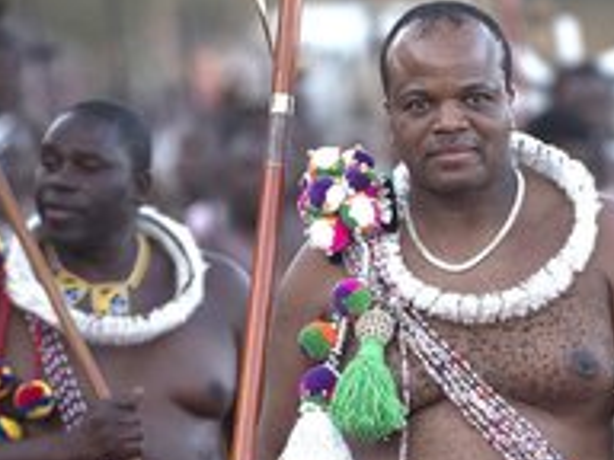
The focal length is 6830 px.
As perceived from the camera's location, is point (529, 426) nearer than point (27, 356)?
Yes

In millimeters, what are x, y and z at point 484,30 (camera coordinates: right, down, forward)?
(371, -418, 14265)

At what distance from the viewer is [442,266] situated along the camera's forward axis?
14404 mm

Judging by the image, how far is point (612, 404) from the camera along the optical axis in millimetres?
14344

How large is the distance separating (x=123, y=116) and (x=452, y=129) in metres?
3.65

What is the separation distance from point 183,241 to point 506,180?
3.43 metres

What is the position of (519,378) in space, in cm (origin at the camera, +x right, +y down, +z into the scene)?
(44, 31, 1418)

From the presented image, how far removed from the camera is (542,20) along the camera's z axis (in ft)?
117

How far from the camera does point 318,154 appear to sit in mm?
14624

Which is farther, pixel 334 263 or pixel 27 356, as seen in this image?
pixel 27 356

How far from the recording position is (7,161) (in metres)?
28.4

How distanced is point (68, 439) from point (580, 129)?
39.1ft

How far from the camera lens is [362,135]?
5061 centimetres

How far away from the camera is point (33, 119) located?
1238 inches

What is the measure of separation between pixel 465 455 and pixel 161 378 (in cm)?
331

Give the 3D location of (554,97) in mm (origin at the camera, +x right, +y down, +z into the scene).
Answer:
(1167, -625, 32142)

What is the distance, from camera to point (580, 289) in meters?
14.3

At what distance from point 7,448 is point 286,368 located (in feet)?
7.48

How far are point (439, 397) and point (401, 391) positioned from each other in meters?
0.09

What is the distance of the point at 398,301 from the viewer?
47.0 ft
